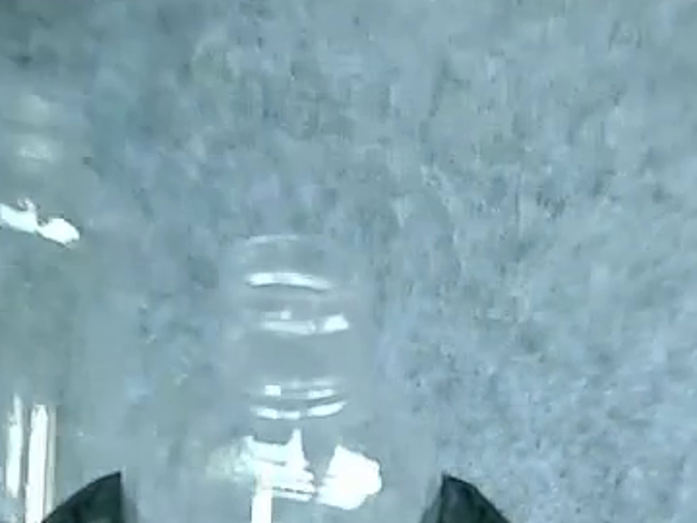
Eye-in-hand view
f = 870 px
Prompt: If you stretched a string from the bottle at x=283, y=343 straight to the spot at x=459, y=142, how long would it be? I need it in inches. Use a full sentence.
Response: As the crow flies, the bottle at x=283, y=343 to the spot at x=459, y=142 is 2.5 inches.

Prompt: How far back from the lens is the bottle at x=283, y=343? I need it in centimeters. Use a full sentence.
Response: The z-distance from the camera to the bottle at x=283, y=343 is 20.9 centimeters.

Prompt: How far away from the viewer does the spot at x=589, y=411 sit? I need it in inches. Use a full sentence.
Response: The range from the camera to the spot at x=589, y=411 is 9.2 inches.

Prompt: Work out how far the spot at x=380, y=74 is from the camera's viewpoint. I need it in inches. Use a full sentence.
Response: From the lens, the spot at x=380, y=74 is about 8.2 inches away.

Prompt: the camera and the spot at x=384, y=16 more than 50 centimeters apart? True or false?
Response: False.

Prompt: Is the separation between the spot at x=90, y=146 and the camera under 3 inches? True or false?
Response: False.

